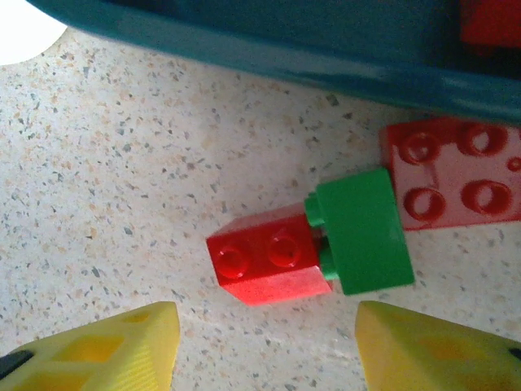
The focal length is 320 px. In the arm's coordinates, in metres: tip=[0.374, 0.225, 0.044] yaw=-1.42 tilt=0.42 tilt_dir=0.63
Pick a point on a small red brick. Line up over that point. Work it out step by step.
Small red brick: pixel (264, 265)
Spot straight below the gripper: (273, 301)
Error right in the picture ~ 0.000 m
Error up in the picture ~ 0.014 m
Picture right, in the arm's axes = (cos(yaw), sin(yaw)) = (cos(-1.42), sin(-1.42)) = (0.150, -0.989)
Picture up, in the arm's axes = (-sin(yaw), cos(yaw)) = (0.989, 0.150)
Move = error right * picture right + error up * picture up = 0.000 * (0.150, -0.989) + 0.014 * (0.989, 0.150) = (0.014, 0.002) m
Goal = tip + move = (0.374, 0.225) + (0.014, 0.002) = (0.388, 0.227) m
Length of the move = sqrt(0.014**2 + 0.002**2) = 0.014 m
Lined up before moving (within 0.02 m)? 0.014 < 0.02, so yes
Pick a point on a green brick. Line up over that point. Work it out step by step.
Green brick: pixel (362, 231)
Spot straight below the gripper: (273, 301)
Error right in the picture ~ 0.027 m
Error up in the picture ~ 0.026 m
Picture right, in the arm's axes = (cos(yaw), sin(yaw)) = (cos(-1.42), sin(-1.42)) = (0.150, -0.989)
Picture up, in the arm's axes = (-sin(yaw), cos(yaw)) = (0.989, 0.150)
Move = error right * picture right + error up * picture up = 0.027 * (0.150, -0.989) + 0.026 * (0.989, 0.150) = (0.030, -0.023) m
Goal = tip + move = (0.374, 0.225) + (0.030, -0.023) = (0.404, 0.202) m
Length of the move = sqrt(0.030**2 + (-0.023)**2) = 0.038 m
Lined up before moving (within 0.02 m)? 0.038 >= 0.02, so no
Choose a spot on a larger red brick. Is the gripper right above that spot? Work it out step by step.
Larger red brick: pixel (456, 175)
Spot straight below the gripper: (273, 301)
Error right in the picture ~ 0.053 m
Error up in the picture ~ 0.041 m
Picture right, in the arm's axes = (cos(yaw), sin(yaw)) = (cos(-1.42), sin(-1.42)) = (0.150, -0.989)
Picture up, in the arm's axes = (-sin(yaw), cos(yaw)) = (0.989, 0.150)
Move = error right * picture right + error up * picture up = 0.053 * (0.150, -0.989) + 0.041 * (0.989, 0.150) = (0.048, -0.046) m
Goal = tip + move = (0.374, 0.225) + (0.048, -0.046) = (0.422, 0.179) m
Length of the move = sqrt(0.048**2 + (-0.046)**2) = 0.066 m
Lined up (within 0.02 m)? 0.066 >= 0.02, so no
